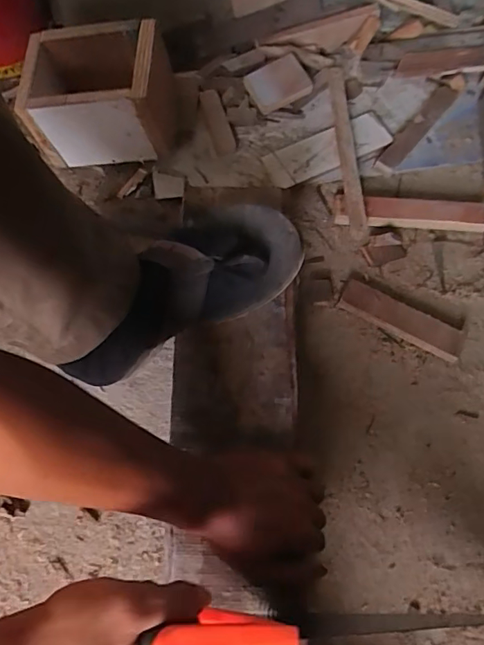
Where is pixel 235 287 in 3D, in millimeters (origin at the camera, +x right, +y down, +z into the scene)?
(-6, -29, 401)

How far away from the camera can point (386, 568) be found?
1.570 feet

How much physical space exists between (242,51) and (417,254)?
0.39 m

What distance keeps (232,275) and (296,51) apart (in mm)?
462

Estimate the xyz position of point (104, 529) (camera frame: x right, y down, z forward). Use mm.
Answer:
(-138, 208, 483)

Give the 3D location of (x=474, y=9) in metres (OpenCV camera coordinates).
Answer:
(0.352, -0.475, 0.717)

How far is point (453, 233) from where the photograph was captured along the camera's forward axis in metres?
0.62

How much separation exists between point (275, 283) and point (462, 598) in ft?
1.18

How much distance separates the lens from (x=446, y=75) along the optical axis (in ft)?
2.25

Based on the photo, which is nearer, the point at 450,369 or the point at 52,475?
the point at 52,475

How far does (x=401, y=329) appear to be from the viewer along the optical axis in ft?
1.84

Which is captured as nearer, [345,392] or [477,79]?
[345,392]

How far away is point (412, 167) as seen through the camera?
0.65 m

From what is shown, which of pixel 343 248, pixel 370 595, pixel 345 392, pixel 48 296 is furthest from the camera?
pixel 343 248

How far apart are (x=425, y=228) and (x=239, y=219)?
29.9 centimetres

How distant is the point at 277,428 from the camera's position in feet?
1.42

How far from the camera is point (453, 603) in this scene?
467mm

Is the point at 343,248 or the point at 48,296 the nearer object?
the point at 48,296

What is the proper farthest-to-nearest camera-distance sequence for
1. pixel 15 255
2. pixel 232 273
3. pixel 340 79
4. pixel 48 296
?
pixel 340 79 > pixel 232 273 > pixel 48 296 > pixel 15 255

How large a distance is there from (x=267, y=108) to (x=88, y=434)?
54.5 cm

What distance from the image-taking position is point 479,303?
0.58 m

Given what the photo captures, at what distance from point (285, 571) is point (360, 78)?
25.24 inches

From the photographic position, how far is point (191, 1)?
0.67 meters
